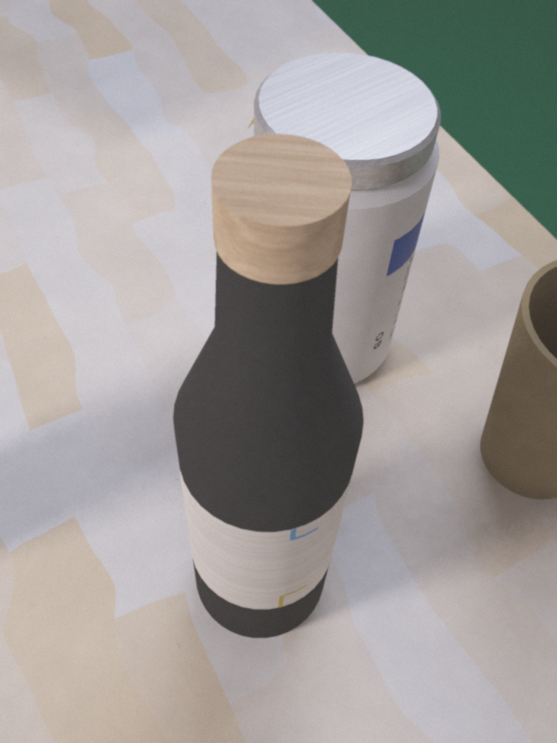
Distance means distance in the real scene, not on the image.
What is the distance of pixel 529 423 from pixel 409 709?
133 mm

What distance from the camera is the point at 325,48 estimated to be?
605 millimetres

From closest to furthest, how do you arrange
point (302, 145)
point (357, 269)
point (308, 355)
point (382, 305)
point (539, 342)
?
point (302, 145) < point (308, 355) < point (539, 342) < point (357, 269) < point (382, 305)

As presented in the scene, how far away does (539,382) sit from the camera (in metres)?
0.30

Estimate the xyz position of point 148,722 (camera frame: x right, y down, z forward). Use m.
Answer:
(-0.054, 0.145, 0.305)

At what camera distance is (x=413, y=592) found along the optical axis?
1.121ft

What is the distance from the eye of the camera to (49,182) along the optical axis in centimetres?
49.7

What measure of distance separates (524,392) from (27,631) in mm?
240

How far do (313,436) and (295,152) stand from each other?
3.13 inches

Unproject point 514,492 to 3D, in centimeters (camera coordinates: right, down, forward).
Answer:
(11.9, 6.1, 37.3)

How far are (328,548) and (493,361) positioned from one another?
0.639ft

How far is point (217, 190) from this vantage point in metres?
0.15

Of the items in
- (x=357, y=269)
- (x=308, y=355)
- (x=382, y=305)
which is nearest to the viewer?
(x=308, y=355)

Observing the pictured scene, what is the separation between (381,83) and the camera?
0.31 meters

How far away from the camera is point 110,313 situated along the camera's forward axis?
432 millimetres

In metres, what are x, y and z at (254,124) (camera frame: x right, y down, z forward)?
(-0.010, -0.102, 0.305)

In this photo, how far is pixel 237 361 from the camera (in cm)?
18.9

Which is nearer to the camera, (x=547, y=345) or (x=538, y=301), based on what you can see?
(x=538, y=301)

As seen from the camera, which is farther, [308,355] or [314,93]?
[314,93]

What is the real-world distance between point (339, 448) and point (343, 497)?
36 millimetres

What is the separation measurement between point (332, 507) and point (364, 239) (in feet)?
0.41

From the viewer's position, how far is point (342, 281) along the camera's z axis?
330mm

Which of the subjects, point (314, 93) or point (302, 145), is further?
point (314, 93)
